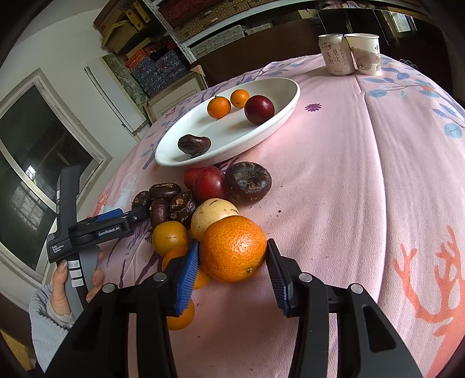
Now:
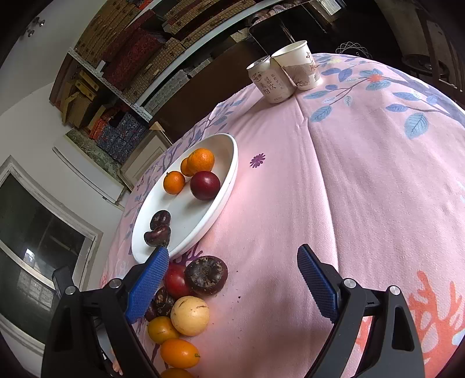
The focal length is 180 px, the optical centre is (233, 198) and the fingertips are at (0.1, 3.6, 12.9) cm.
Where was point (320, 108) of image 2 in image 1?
[377, 89]
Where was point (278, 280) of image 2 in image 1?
[328, 200]
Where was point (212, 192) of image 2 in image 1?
[266, 116]
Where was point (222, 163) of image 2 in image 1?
[276, 101]
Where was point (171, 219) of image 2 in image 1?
[208, 136]
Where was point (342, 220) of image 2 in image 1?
[390, 166]
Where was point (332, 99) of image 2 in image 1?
[388, 87]
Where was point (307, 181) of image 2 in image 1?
[361, 131]
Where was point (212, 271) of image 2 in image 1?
[258, 176]
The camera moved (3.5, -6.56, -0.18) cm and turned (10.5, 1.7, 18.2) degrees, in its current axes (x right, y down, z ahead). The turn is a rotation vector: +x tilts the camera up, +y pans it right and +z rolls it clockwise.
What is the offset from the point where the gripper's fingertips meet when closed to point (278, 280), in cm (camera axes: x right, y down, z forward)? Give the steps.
Match in image 1: (328, 200)
Lens distortion: too large to triangulate
Depth ≈ 13.3 cm
Right of the camera ≈ 3.7 cm
Down from the camera ≈ 6.7 cm
From the fingertips = (right, down, depth) - fingertips = (3.7, 6.7, 13.3) - (0.1, 3.6, 12.9) = (3.6, 3.1, 0.4) cm
Would the fingertips close on that exact spot? no
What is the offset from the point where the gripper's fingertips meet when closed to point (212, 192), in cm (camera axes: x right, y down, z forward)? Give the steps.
Match in image 1: (266, 116)
Lens distortion: too large to triangulate
Depth ≈ 23.3 cm
Right of the camera = (x - centre x) · depth / focal length = (212 - 233) · 23.3 / 180 = -2.7 cm
Down from the camera = (y - centre y) · depth / focal length = (192 - 198) · 23.3 / 180 = -0.8 cm
From the fingertips = (right, down, depth) - fingertips = (-2.7, -0.8, 23.3) - (0.1, 3.6, 12.9) = (-2.8, -4.4, 10.4) cm
Would the fingertips close on that exact spot? no
